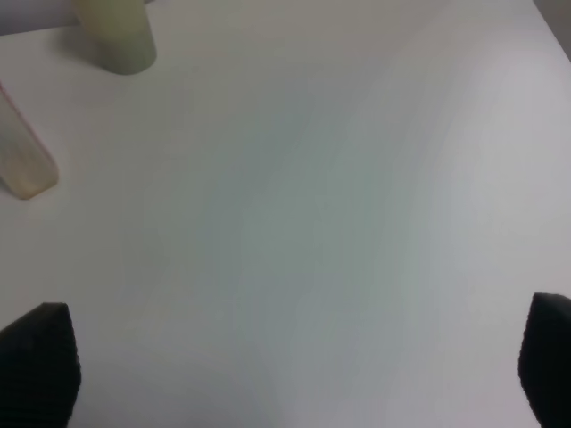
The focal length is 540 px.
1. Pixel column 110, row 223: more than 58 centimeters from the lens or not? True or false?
False
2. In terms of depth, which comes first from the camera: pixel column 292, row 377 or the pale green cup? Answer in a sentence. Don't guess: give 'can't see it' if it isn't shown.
Of pixel column 292, row 377 and the pale green cup, the shallower in depth is pixel column 292, row 377.
